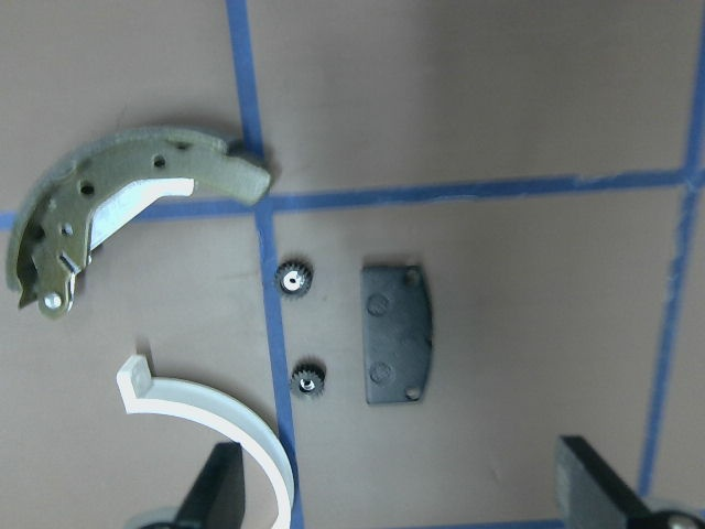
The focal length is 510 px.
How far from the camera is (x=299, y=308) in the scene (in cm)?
30.6

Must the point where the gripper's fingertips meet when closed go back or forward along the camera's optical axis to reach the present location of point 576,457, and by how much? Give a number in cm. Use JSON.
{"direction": "back", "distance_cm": 3.0}

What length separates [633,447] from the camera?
33.7 centimetres

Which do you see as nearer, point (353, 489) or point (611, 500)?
point (611, 500)

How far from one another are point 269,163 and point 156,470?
0.721 ft

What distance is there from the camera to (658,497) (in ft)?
1.146

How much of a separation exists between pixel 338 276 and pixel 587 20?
0.612ft

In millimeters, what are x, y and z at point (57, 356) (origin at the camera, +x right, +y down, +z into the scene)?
(-184, 56, 316)

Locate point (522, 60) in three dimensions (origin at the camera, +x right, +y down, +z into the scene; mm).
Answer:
(86, -107, 263)

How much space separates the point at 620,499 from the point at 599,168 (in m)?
0.213

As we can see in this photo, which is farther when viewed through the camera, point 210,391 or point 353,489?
point 353,489

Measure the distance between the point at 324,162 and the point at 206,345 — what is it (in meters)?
0.134

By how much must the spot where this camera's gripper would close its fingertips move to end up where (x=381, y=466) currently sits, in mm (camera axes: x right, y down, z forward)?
(5, 76, 181)

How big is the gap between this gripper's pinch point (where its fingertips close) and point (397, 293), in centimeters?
14.1

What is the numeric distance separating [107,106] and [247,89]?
7.5 cm

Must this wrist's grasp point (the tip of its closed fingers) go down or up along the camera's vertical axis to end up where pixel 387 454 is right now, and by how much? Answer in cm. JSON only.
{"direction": "down", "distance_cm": 6.7}

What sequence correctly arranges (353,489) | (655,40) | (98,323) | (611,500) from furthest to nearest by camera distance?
(353,489) > (98,323) > (655,40) > (611,500)

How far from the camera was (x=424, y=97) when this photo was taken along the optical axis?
0.269 metres

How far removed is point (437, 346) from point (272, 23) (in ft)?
0.665

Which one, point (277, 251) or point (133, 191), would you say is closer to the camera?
point (133, 191)

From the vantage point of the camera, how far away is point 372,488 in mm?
346

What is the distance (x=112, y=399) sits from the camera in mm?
325

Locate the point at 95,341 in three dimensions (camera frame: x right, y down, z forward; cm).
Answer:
(-15.9, 4.6, 31.3)

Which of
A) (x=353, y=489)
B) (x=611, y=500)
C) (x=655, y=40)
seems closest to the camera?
(x=611, y=500)

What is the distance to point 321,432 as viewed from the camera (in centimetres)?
33.3

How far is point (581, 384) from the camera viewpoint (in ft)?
1.055

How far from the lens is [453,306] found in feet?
1.002
